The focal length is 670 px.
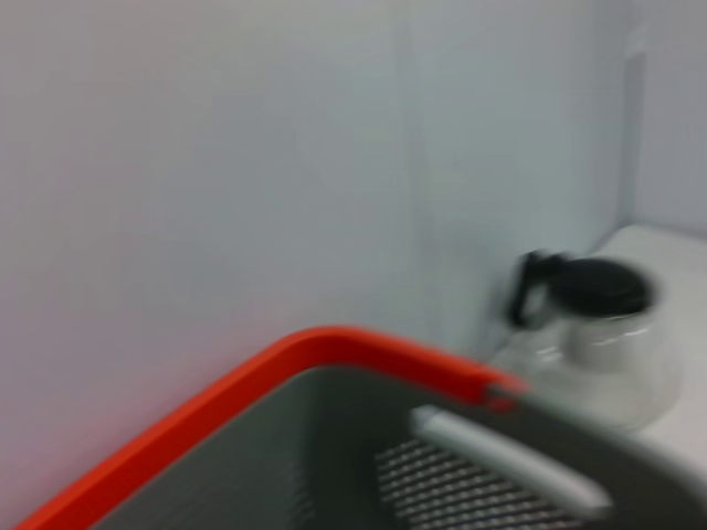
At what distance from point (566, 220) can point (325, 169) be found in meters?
0.37

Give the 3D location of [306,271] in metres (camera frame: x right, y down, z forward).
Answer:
(-0.025, 0.001, 0.417)

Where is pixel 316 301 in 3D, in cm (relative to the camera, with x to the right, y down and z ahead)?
(-1.9, 2.1, 43.2)

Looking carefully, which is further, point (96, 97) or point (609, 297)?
point (609, 297)

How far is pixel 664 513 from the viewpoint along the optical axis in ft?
1.02

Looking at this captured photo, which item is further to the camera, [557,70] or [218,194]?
[557,70]

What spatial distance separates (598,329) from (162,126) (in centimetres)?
39.8

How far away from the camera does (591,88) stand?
0.67m

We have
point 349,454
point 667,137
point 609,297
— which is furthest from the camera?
point 667,137

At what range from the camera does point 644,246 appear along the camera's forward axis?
2.518 feet

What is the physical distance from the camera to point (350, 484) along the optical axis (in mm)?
451

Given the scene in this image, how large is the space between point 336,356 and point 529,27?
33.2cm

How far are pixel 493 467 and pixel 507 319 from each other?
27.0cm

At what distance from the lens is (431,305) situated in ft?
1.75

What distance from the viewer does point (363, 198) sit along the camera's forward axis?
43.8 centimetres

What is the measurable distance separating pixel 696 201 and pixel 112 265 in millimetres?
701

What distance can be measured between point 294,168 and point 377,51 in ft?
0.31

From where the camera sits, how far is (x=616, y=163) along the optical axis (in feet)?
2.48

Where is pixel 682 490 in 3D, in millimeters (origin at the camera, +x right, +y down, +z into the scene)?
(145, 96, 293)

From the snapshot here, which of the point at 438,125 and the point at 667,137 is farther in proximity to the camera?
the point at 667,137

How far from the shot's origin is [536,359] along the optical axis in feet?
2.02

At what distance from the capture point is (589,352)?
57.4 centimetres

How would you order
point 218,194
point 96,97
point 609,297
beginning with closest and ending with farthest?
point 96,97 < point 218,194 < point 609,297
